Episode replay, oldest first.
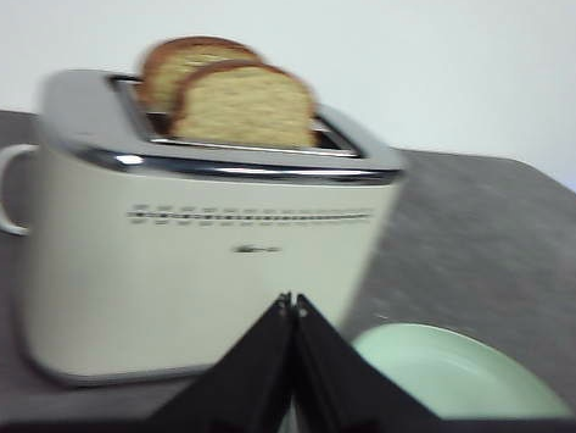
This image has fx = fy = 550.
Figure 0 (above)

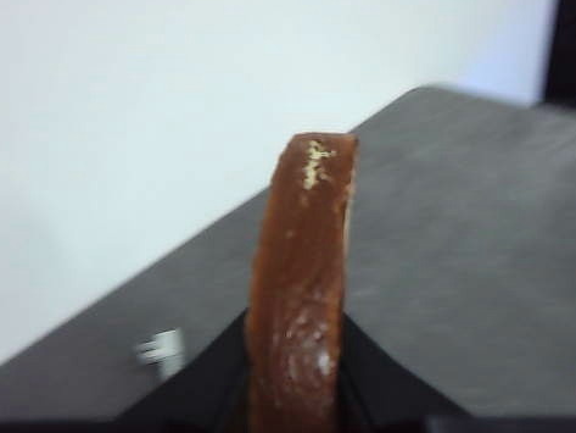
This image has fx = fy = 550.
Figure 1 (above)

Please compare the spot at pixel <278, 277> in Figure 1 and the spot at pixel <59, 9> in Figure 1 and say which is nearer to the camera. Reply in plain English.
That would be the spot at pixel <278, 277> in Figure 1.
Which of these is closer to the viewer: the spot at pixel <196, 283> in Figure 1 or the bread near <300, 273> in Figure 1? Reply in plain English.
I'd say the bread near <300, 273> in Figure 1.
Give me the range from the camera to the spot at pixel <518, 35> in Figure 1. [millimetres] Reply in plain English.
About 1381 mm.
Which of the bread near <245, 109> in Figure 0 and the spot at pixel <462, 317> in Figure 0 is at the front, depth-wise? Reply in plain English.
The bread near <245, 109> in Figure 0 is nearer.
